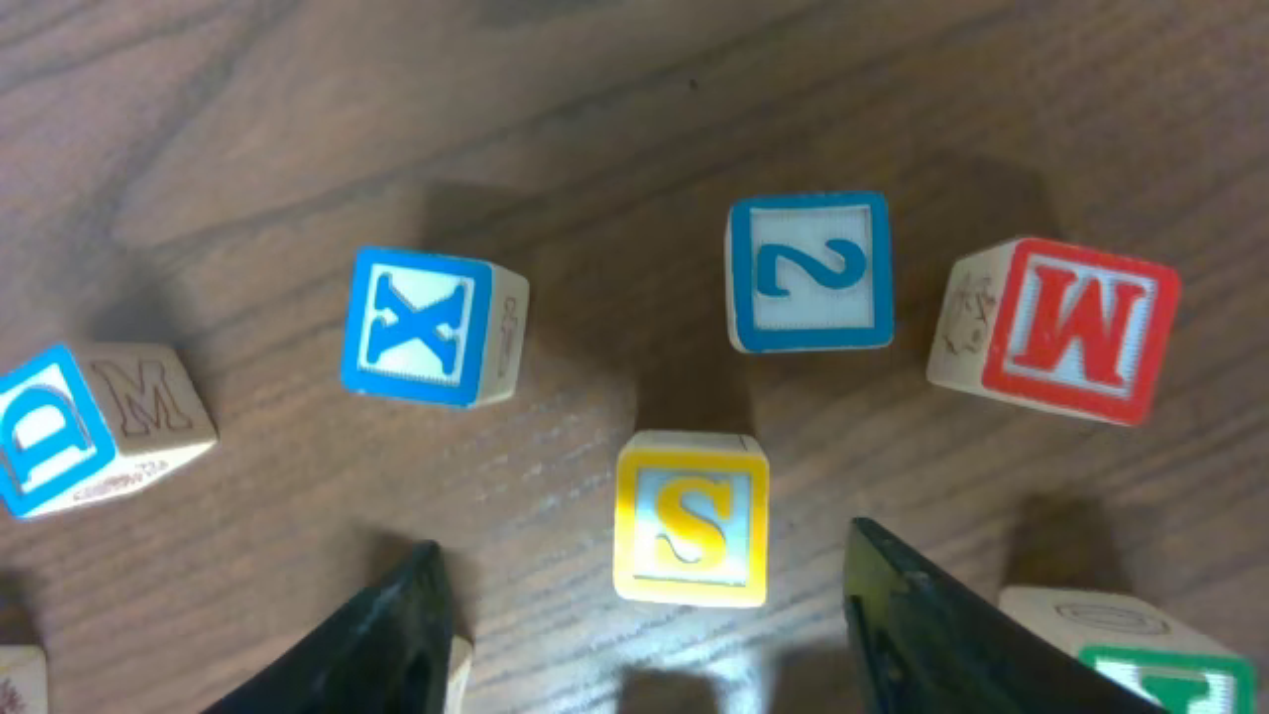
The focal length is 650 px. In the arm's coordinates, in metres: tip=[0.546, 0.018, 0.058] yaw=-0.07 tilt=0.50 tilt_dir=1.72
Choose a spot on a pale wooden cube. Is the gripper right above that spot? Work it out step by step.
Pale wooden cube: at (1107, 627)
Spot straight below the gripper: (647, 541)
Gap right in the picture: about 0.089 m
Gap up in the picture: about -0.017 m
Picture right, in the arm's axes = (cos(yaw), sin(yaw)) = (cos(-0.07), sin(-0.07)) = (0.998, -0.070)
Picture up, in the arm's axes = (-sin(yaw), cos(yaw)) = (0.070, 0.998)
Move = gap right * picture right + gap up * picture up = 0.089 * (0.998, -0.070) + (-0.017) * (0.070, 0.998) = (0.088, -0.023) m
New position = tip + move = (0.546, 0.018) + (0.088, -0.023) = (0.634, -0.005) m
Distance to move = sqrt(0.088^2 + (-0.023)^2) = 0.091 m
Lined up (within 0.02 m)? 0.091 >= 0.02, so no
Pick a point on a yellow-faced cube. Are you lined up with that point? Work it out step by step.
Yellow-faced cube: at (694, 476)
Spot straight below the gripper: (647, 541)
Gap right in the picture: about 0.010 m
Gap up in the picture: about 0.013 m
Picture right, in the arm's axes = (cos(yaw), sin(yaw)) = (cos(-0.07), sin(-0.07)) = (0.998, -0.070)
Picture up, in the arm's axes = (-sin(yaw), cos(yaw)) = (0.070, 0.998)
Move = gap right * picture right + gap up * picture up = 0.010 * (0.998, -0.070) + 0.013 * (0.070, 0.998) = (0.011, 0.012) m
New position = tip + move = (0.546, 0.018) + (0.011, 0.012) = (0.557, 0.030) m
Distance to move = sqrt(0.011^2 + 0.012^2) = 0.016 m
Lined up (within 0.02 m)? 0.016 < 0.02, so yes
